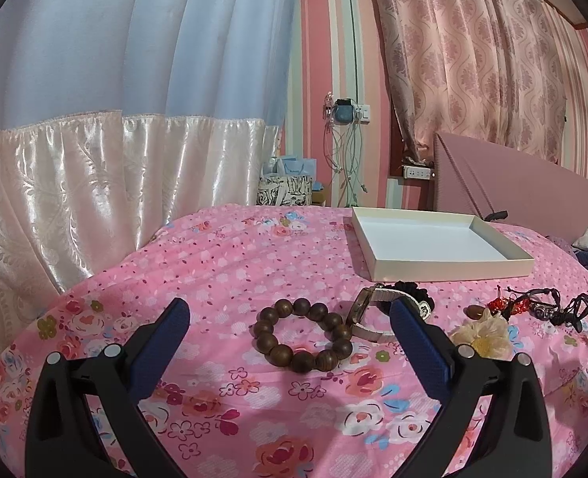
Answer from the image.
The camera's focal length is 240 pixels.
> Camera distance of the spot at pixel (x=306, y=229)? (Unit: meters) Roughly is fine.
Around 0.47 meters.
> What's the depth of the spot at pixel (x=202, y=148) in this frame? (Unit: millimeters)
Its depth is about 540 millimeters.
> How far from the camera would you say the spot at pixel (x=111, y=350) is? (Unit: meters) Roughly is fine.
Somewhere near 0.06 meters.
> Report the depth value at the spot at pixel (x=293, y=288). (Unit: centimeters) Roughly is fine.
Close to 30 centimeters.
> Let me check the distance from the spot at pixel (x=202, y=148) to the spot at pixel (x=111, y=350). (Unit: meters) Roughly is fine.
Straight line: 0.57 meters.
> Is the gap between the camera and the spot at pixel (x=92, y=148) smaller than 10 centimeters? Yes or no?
no
